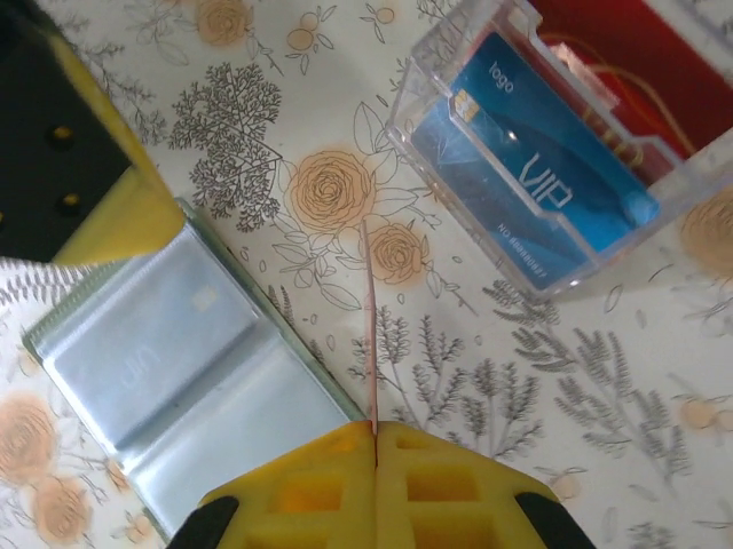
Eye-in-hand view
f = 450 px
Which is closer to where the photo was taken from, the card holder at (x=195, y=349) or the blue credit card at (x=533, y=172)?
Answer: The blue credit card
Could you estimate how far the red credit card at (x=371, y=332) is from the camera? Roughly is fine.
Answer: 20 centimetres
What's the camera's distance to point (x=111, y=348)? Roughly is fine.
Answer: 20 centimetres
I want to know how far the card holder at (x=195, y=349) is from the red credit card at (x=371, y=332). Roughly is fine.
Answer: 8 centimetres
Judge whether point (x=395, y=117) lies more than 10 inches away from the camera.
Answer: No
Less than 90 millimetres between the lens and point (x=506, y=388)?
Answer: No
